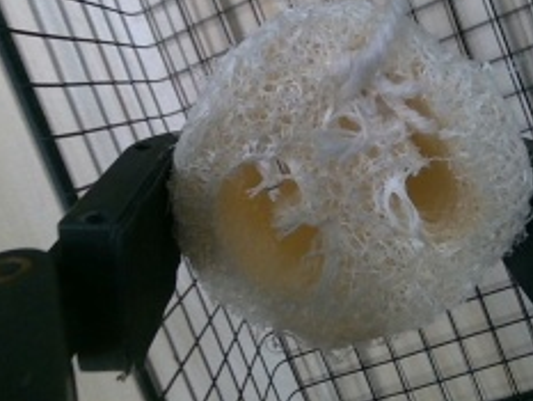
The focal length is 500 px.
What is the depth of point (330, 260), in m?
0.072
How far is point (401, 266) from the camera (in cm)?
7.1
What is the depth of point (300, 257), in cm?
7.4
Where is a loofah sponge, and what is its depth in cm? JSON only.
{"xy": [351, 179], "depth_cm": 6.9}
